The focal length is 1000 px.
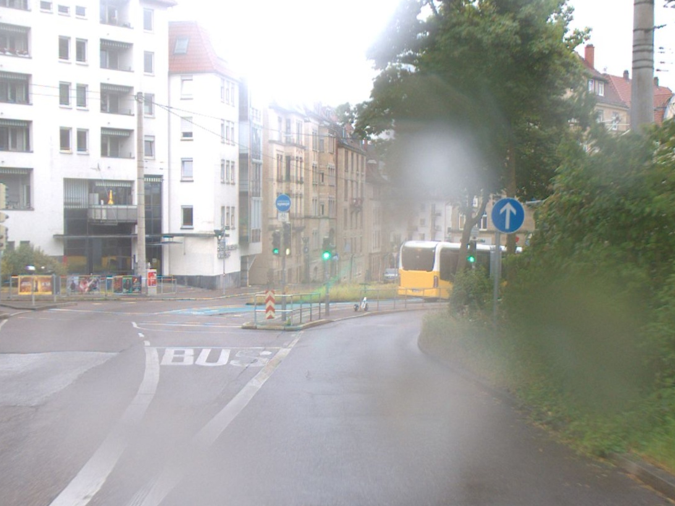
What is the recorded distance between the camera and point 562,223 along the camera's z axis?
12.3 meters

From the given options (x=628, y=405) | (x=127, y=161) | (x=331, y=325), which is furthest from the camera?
(x=127, y=161)

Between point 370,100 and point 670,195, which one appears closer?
point 670,195

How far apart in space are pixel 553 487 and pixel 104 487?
3.44 m

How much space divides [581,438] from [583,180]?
3.07 m

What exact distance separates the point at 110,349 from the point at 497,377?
34.2ft

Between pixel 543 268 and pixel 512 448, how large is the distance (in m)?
4.51

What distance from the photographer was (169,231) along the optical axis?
71.4 metres

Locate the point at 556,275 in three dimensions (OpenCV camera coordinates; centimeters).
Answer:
(299, 30, 1362)

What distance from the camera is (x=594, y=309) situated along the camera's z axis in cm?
1166

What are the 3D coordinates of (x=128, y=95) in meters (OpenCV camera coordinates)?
(-14.24, -10.21, 68.39)

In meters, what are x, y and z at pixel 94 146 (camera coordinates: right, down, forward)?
(-15.90, -6.63, 65.77)

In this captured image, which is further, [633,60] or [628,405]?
[633,60]

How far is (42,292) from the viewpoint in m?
47.5

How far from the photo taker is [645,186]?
10.9 meters

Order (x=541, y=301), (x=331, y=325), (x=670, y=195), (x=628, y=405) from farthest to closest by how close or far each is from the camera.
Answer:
(x=331, y=325) → (x=541, y=301) → (x=670, y=195) → (x=628, y=405)

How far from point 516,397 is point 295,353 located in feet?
28.8

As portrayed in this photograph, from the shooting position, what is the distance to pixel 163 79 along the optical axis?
232ft

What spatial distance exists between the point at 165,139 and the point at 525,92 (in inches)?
2128

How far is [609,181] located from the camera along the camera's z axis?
35.6ft

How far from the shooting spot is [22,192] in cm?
6384

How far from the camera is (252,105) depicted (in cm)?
7656

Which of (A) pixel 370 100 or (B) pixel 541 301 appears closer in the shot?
(B) pixel 541 301
